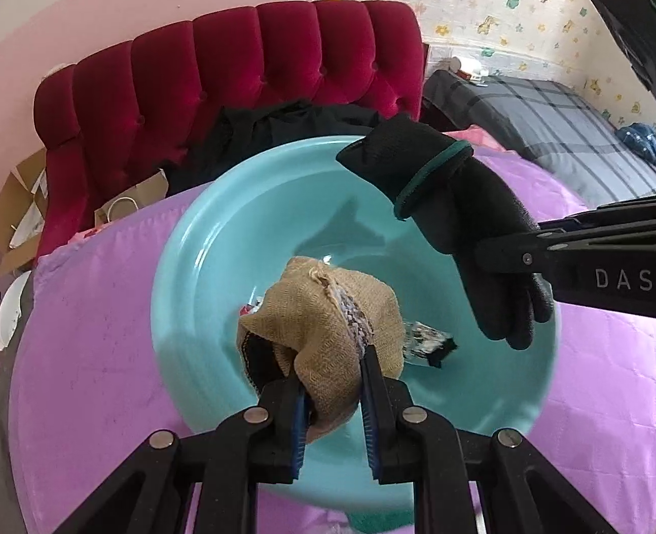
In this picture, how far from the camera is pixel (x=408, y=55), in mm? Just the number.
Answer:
816
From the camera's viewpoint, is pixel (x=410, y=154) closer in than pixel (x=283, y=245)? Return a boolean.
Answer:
True
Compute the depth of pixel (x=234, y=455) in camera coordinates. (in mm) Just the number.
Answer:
59
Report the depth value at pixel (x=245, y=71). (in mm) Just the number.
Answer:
710
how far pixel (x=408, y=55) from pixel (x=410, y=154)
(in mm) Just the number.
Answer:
943
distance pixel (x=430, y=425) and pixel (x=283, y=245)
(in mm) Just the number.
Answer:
224
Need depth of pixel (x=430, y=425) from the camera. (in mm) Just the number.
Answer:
68
